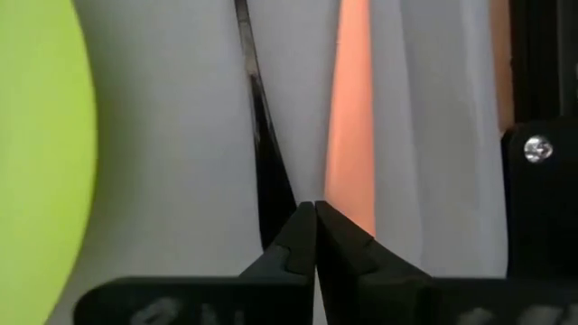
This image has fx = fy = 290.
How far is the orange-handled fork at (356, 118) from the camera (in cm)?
10.5
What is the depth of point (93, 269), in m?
0.114
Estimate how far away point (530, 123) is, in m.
0.103
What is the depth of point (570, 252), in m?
0.104
